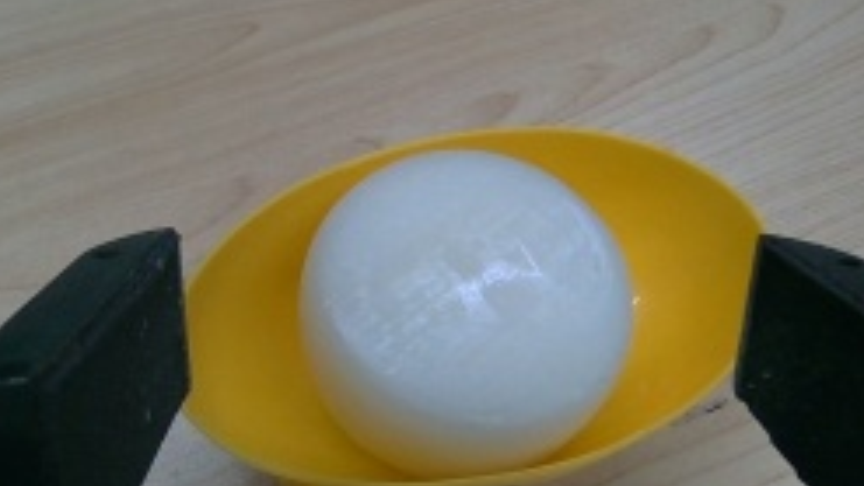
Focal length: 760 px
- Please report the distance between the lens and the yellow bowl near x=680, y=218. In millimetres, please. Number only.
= 174
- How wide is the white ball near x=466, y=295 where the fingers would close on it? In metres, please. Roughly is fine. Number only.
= 0.06
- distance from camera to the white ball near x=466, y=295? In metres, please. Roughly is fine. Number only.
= 0.14
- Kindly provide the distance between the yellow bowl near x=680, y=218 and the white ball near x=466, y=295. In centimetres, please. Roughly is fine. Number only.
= 6
